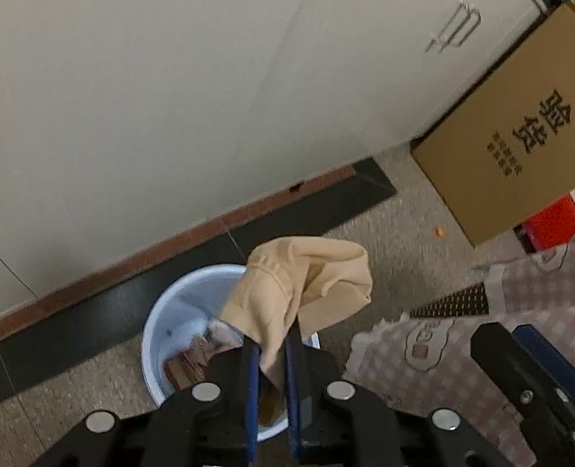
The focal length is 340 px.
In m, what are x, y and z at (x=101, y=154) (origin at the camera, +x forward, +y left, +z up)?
(0.318, 0.198, 0.086)

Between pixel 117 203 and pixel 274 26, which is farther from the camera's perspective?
pixel 117 203

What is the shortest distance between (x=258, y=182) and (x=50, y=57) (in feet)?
1.72

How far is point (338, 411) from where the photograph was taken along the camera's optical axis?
0.07 m

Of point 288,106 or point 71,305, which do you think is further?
point 71,305

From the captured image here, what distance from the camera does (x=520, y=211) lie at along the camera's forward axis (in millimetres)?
960

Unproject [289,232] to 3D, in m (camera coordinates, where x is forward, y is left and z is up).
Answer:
(0.863, -0.006, 0.002)

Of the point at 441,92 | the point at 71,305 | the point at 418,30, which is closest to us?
the point at 418,30

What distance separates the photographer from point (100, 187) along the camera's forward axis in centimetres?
36.8

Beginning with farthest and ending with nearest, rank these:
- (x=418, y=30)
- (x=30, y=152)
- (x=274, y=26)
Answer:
(x=418, y=30) → (x=274, y=26) → (x=30, y=152)

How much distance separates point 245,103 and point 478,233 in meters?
1.06

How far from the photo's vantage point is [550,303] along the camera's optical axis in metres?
0.34

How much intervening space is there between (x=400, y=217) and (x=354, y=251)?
38.78 inches

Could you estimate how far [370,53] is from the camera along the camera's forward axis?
1.492 ft

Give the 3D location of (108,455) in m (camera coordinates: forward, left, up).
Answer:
(0.052, 0.036, -0.046)

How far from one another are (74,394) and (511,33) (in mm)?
1358

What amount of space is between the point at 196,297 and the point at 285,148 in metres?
0.31

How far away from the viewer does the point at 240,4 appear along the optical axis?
250 millimetres

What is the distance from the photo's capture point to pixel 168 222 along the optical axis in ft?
1.96

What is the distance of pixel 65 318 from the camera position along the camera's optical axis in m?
0.57

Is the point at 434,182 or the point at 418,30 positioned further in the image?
the point at 434,182

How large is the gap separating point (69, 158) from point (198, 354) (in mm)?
450

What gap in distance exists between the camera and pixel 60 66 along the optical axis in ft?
0.63
